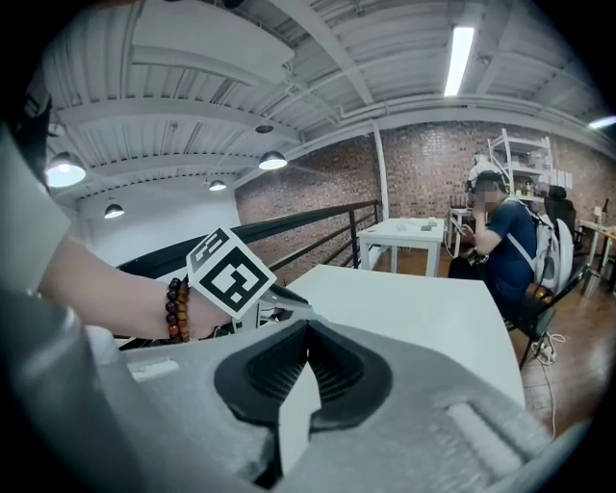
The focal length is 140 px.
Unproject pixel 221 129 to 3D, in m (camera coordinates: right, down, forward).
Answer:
(-1.735, -2.335, 2.164)

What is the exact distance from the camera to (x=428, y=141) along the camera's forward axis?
184.3 cm

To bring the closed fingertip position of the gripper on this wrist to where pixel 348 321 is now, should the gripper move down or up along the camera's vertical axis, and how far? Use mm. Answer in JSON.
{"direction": "down", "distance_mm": 114}

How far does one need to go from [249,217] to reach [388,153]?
4800mm

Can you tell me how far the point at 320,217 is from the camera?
103.9 centimetres

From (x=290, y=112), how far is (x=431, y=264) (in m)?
3.195

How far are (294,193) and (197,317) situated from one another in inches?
157.47

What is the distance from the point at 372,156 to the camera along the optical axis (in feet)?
8.233

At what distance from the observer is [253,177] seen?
4.345 metres

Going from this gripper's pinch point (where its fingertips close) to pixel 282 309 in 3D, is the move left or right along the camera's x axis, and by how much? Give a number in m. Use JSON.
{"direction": "left", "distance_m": 0.031}

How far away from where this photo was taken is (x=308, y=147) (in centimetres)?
306.8

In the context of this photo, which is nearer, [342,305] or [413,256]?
[342,305]

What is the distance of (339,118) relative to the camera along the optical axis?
2.228 metres

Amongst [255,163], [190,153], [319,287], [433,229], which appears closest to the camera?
[319,287]

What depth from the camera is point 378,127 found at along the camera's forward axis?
7.271ft

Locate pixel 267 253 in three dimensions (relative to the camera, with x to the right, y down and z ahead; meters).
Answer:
(-1.527, 0.246, 5.147)

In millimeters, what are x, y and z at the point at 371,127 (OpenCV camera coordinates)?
(1219, -2359, 2272)

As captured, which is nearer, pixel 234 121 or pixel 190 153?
pixel 234 121

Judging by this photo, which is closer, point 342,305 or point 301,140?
point 342,305

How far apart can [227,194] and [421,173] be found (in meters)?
5.833

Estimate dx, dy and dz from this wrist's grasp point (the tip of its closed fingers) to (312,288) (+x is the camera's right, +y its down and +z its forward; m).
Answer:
(0.017, 0.083, 0.359)

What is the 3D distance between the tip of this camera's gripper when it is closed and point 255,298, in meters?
0.060

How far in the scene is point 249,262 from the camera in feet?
0.457

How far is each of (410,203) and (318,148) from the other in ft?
7.665

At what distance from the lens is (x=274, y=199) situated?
167.93 inches

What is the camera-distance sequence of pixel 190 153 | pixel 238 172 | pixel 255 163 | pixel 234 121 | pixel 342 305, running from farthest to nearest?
pixel 238 172, pixel 255 163, pixel 190 153, pixel 234 121, pixel 342 305

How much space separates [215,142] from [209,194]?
2.299 metres
